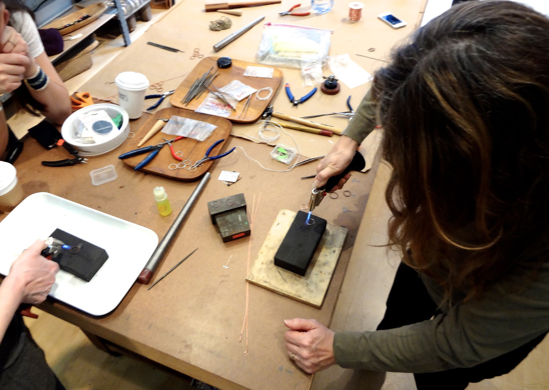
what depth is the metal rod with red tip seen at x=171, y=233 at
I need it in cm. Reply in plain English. I'd estimate 90.8 cm.
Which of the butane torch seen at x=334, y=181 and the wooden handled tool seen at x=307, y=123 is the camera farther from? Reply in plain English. The wooden handled tool is further away.
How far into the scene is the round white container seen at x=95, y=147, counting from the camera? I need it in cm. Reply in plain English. The depth is 105.1 cm.
